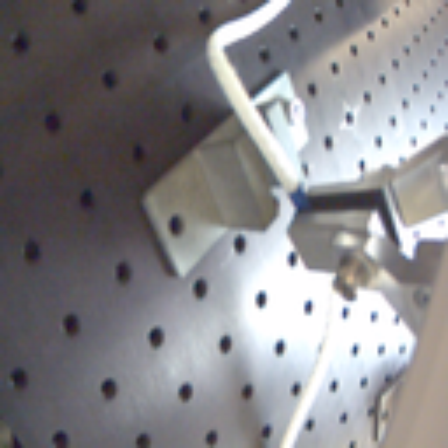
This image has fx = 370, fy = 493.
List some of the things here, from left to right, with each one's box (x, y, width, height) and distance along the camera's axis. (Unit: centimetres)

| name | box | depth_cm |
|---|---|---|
| metal bracket | [144, 74, 164, 202] | 14.5 |
| metal bracket | [374, 374, 28, 70] | 25.3 |

